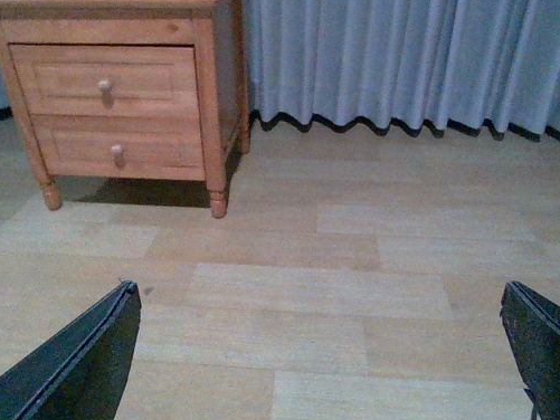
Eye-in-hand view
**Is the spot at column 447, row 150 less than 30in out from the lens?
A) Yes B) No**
B

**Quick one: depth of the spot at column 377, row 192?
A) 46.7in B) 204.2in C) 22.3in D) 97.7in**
A

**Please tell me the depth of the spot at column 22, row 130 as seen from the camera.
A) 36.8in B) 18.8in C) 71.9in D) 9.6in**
A

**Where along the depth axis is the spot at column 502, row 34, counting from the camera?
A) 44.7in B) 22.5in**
A

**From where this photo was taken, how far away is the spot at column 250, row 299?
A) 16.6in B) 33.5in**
B

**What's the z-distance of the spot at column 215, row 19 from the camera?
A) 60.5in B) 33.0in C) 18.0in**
B

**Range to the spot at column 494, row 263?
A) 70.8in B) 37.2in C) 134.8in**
B

